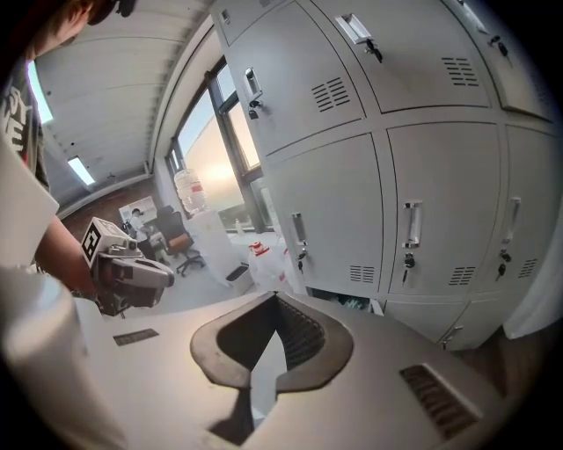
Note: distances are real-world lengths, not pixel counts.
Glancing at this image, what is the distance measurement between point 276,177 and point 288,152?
8.0 cm

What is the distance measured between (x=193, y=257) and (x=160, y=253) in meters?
1.473

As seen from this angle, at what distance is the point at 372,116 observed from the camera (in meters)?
0.179

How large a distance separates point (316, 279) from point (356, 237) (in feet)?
0.735

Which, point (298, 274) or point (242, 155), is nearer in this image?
point (298, 274)

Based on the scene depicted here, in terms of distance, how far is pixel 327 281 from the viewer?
1.383ft

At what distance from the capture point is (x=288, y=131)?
0.284m

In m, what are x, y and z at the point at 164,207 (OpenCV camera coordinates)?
(-2.265, -0.329, 2.086)

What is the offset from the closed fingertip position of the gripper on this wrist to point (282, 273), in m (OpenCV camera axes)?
(0.021, 0.314, 0.852)

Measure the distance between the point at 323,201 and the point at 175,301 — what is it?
2.179 meters

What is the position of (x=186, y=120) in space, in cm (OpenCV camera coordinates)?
(-166.5, -183.0, 168.3)

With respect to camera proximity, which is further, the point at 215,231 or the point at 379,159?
the point at 215,231

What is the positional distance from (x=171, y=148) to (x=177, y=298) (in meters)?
3.181

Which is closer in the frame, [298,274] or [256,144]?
[256,144]

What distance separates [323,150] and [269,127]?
15.8cm

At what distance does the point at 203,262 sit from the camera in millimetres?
2192

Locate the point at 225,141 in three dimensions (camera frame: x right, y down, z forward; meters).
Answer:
(-0.632, -0.950, 1.317)

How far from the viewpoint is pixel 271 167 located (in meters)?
0.357

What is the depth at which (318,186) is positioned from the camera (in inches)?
12.11

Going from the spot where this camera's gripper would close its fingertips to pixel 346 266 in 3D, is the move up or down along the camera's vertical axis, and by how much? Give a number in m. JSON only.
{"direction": "down", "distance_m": 0.070}

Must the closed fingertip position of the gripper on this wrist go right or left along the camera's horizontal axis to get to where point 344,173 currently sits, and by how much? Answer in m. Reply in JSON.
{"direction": "right", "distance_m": 0.144}

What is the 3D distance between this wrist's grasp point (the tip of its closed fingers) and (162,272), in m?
0.194

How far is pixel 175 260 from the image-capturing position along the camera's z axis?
8.660ft

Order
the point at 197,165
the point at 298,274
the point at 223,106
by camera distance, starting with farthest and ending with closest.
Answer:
1. the point at 197,165
2. the point at 223,106
3. the point at 298,274

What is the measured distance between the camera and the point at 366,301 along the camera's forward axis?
46.8cm

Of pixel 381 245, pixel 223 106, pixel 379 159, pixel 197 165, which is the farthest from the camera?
pixel 197 165

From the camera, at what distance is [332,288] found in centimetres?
42.1
